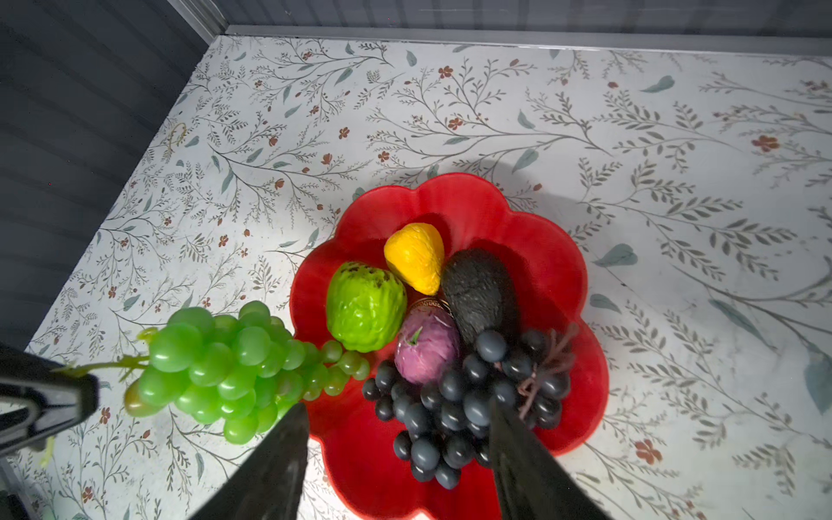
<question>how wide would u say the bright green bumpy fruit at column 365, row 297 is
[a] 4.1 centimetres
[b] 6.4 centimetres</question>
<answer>b</answer>
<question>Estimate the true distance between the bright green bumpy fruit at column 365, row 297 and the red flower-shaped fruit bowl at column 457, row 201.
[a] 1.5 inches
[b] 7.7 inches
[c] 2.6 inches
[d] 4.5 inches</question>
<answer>d</answer>
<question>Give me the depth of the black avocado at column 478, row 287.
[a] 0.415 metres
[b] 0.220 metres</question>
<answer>b</answer>
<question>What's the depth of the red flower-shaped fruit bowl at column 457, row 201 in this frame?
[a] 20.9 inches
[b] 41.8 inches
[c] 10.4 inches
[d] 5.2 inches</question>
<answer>c</answer>
